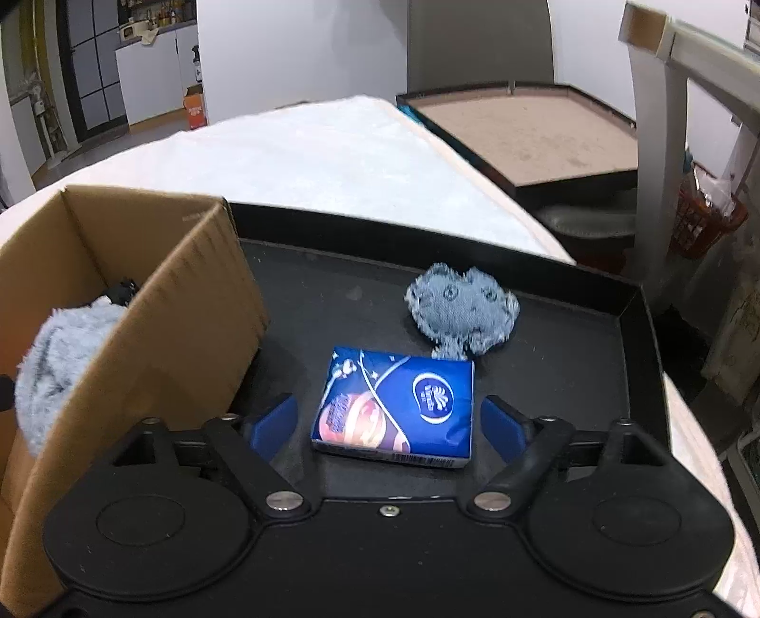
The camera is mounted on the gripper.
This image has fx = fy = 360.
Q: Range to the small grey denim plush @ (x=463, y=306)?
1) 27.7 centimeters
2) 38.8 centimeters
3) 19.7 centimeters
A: 3) 19.7 centimeters
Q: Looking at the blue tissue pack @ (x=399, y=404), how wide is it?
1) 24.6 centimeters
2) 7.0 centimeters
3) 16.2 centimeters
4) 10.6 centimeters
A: 2) 7.0 centimeters
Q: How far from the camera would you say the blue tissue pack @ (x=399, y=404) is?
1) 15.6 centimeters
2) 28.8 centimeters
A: 1) 15.6 centimeters
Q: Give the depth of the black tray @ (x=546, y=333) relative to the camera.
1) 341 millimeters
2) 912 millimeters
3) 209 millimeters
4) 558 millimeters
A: 3) 209 millimeters
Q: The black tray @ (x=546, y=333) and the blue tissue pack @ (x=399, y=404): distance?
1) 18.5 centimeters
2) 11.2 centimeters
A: 2) 11.2 centimeters
